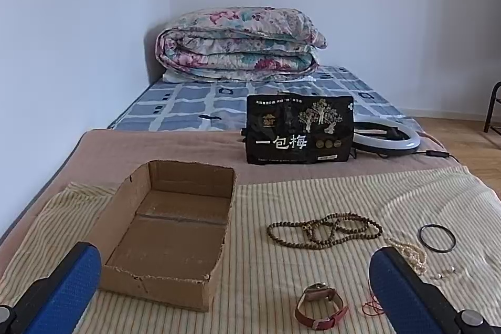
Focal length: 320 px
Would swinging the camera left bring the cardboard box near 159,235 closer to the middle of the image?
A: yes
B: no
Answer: A: yes
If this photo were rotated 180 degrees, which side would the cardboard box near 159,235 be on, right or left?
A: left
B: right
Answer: B: right
